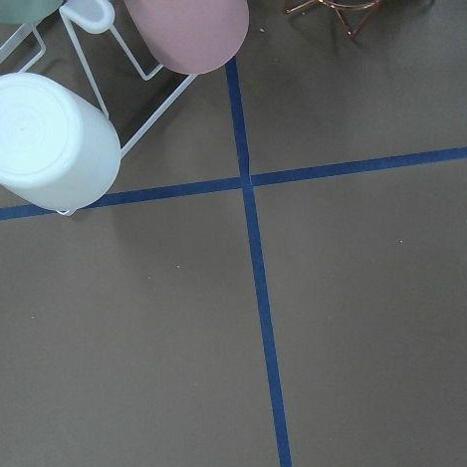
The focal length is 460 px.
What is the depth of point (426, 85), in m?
0.403
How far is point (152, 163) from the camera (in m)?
0.391
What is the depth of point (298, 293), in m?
0.395
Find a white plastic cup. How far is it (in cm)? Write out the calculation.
Pixel: (37, 138)
Endpoints: (11, 190), (73, 92)
Apparent size = sqrt((73 - 11)**2 + (190 - 92)**2) = 116 px
Physical size ~ 5.8 cm
Depth = focal length * physical size / apparent size = 460 * 5.8 / 116 = 23.0 cm
